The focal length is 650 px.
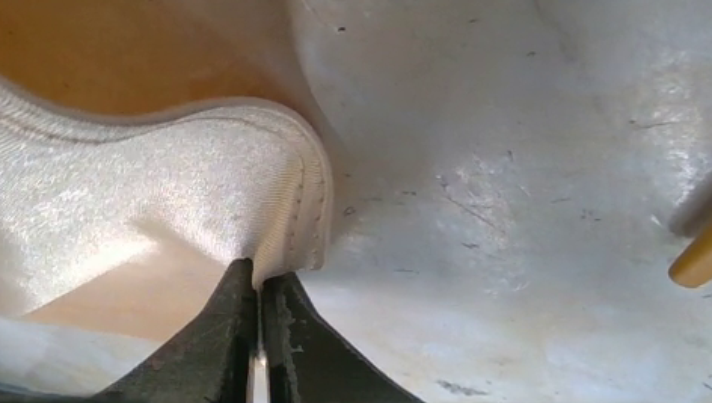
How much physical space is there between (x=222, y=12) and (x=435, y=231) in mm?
54

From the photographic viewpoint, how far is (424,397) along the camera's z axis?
18.4 cm

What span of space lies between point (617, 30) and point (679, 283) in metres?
0.043

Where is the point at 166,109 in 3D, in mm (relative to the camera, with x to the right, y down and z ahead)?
(-33, -16, 112)

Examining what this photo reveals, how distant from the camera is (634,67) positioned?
0.268ft

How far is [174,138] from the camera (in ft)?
0.374

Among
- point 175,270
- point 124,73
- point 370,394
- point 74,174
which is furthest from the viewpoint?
point 175,270

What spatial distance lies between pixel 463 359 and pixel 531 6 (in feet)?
0.328

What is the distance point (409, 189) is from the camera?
0.113m

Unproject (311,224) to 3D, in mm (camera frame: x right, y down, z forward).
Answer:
(-9, 4, 125)

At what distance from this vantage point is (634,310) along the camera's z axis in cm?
12.2

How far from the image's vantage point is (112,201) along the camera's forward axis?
139 millimetres

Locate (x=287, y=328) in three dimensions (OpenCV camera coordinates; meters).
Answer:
(-0.011, 0.019, 0.099)

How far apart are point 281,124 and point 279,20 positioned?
0.74 inches

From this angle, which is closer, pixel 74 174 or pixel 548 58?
pixel 548 58

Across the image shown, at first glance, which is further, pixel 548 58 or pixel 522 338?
pixel 522 338

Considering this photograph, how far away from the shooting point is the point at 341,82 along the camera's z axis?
97mm

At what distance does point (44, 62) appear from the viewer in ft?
0.370

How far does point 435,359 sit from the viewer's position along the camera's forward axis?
0.164 meters

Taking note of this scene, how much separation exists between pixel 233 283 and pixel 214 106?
3.5cm

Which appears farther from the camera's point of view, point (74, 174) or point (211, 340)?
point (74, 174)

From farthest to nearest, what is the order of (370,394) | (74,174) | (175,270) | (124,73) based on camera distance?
1. (175,270)
2. (74,174)
3. (124,73)
4. (370,394)

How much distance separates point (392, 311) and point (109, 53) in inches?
3.27
